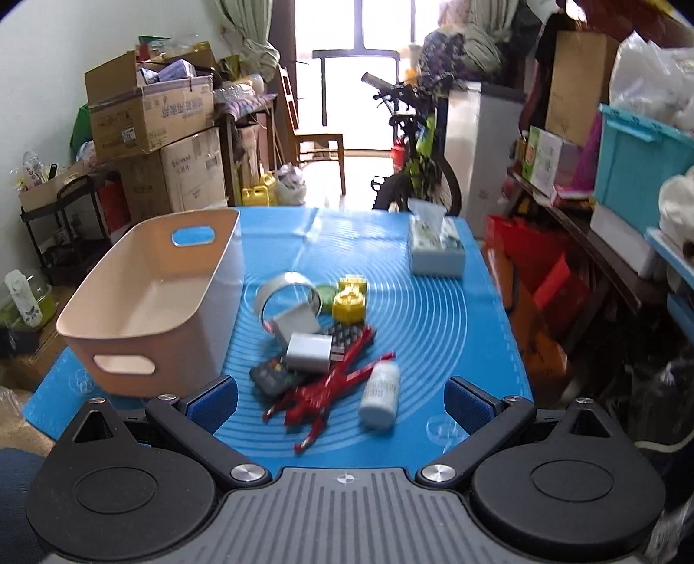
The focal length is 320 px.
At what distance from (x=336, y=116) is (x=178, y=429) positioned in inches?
134.61

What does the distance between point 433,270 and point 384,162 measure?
8.902 feet

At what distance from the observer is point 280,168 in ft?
6.414

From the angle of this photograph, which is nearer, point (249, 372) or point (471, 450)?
point (471, 450)

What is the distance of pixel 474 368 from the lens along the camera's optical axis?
0.374m

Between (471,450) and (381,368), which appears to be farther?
(381,368)

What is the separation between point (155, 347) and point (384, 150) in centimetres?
329.8

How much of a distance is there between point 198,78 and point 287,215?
82.5cm

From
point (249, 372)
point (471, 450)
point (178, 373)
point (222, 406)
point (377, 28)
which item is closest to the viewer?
point (471, 450)

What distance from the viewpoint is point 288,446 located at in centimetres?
29.8

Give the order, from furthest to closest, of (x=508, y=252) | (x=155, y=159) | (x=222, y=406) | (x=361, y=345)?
(x=508, y=252) > (x=155, y=159) > (x=361, y=345) > (x=222, y=406)

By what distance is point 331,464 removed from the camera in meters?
0.283

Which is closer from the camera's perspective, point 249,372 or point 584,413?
point 584,413

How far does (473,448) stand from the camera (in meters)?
0.066

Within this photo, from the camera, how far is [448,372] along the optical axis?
372mm

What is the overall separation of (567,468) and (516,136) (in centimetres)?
163.0

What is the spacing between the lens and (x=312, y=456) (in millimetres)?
290

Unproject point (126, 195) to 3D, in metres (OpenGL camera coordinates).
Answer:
(-0.857, 0.428, -0.993)

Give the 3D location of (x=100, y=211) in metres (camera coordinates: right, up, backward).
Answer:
(-0.934, 0.359, -0.929)

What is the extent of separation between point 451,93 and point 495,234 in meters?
1.162

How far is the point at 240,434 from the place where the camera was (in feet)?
1.002

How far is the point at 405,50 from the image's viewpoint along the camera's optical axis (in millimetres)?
2117

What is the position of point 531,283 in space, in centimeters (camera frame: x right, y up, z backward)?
(64.8, 7.9, -100.3)
